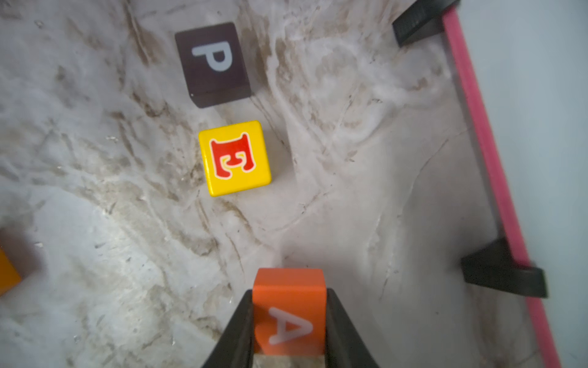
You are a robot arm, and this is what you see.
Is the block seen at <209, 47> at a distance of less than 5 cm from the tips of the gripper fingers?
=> No.
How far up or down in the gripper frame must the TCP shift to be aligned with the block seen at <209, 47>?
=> Up 9.8 cm.
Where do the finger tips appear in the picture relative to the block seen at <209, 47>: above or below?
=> Below.
